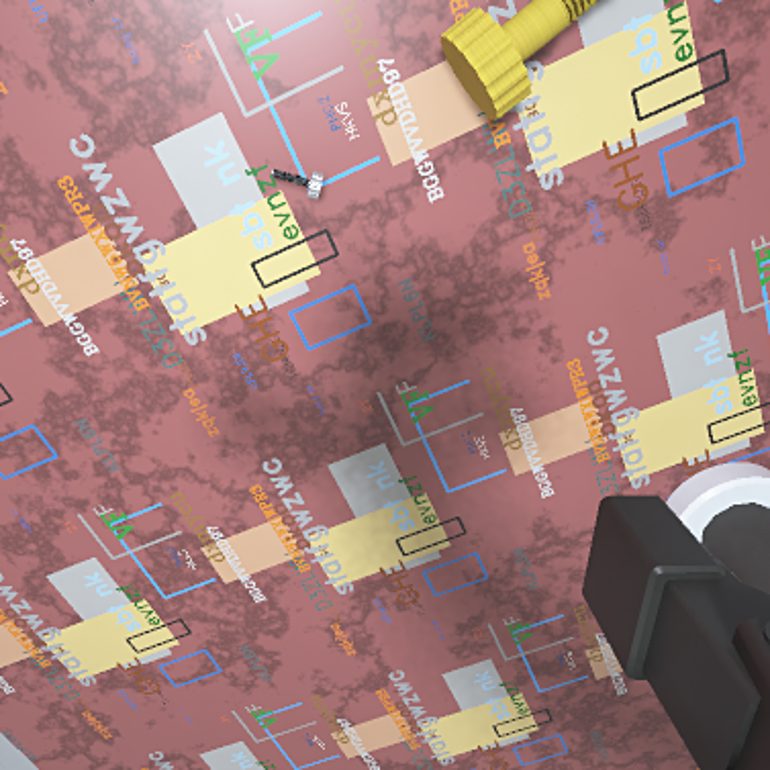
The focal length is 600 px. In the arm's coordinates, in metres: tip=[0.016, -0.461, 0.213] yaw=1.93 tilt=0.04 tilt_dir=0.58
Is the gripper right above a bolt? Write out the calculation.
Bolt: pixel (303, 180)
Going straight down, the gripper lands at: (302, 200)
Offset right in the picture ≈ 0.001 m
Offset up in the picture ≈ 0.011 m
Picture right, in the arm's axes = (cos(yaw), sin(yaw)) = (cos(1.93), sin(1.93)) = (-0.352, 0.936)
Picture up, in the arm's axes = (-sin(yaw), cos(yaw)) = (-0.936, -0.352)
Move = offset right * picture right + offset up * picture up = 0.001 * (-0.352, 0.936) + 0.011 * (-0.936, -0.352) = (-0.011, -0.003) m
Target = tip + move = (0.016, -0.461) + (-0.011, -0.003) = (0.005, -0.464) m
Distance to move = sqrt((-0.011)^2 + (-0.003)^2) = 0.011 m
Lined up (within 0.02 m)? 0.011 < 0.02, so yes
